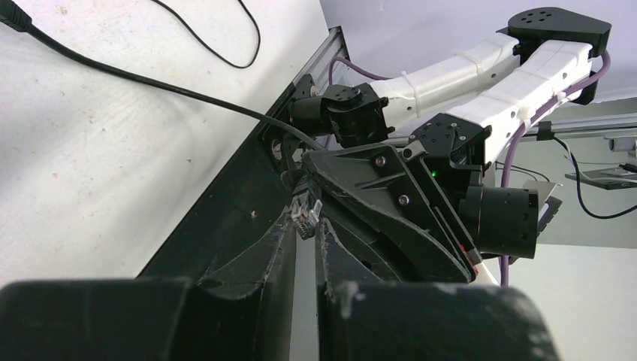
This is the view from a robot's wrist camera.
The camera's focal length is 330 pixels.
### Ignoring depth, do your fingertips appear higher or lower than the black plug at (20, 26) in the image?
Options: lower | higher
lower

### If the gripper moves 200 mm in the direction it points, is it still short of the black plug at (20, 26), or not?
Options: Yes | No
No

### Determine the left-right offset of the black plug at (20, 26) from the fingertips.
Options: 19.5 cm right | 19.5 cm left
19.5 cm left

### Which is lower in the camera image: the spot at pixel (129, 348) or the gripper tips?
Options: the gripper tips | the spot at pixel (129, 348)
the spot at pixel (129, 348)

